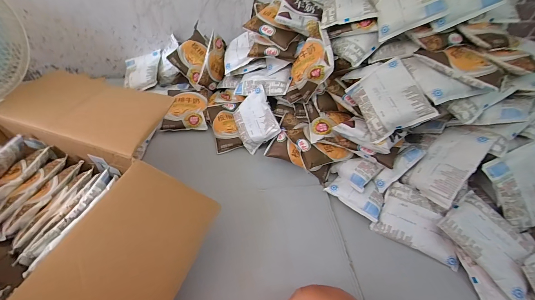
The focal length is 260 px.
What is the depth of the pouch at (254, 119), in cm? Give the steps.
Endpoints: (260, 84), (252, 154)
Real size ≈ 14.5 cm
Size in the image = sqrt((260 - 252)^2 + (154 - 84)^2) = 70 px
Depth = focal length * real size / size in the image = 260 * 14.5 / 70 = 53.9 cm
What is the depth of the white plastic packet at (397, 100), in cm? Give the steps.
Endpoints: (371, 140), (434, 107)
Real size ≈ 11.4 cm
Size in the image = sqrt((434 - 371)^2 + (140 - 107)^2) = 71 px
Depth = focal length * real size / size in the image = 260 * 11.4 / 71 = 41.7 cm
